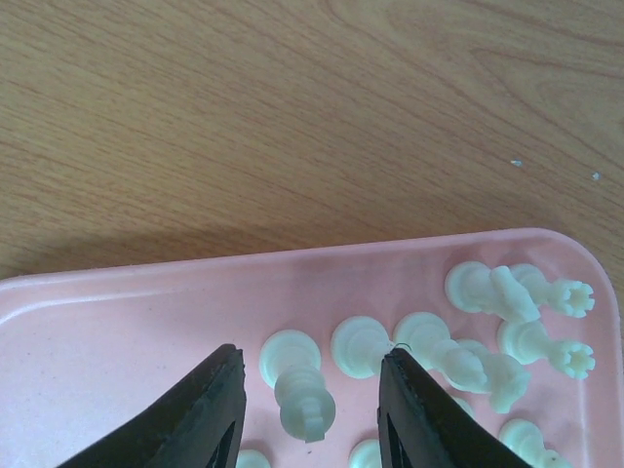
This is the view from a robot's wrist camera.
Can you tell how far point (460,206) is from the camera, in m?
Estimated at 0.139 m.
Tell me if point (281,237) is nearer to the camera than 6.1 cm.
no
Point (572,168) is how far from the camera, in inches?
Roughly 5.8 in from the viewpoint.
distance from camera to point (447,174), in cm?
13.8 cm or so.
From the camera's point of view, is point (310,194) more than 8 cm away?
yes
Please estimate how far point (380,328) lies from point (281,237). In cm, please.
4.5 cm
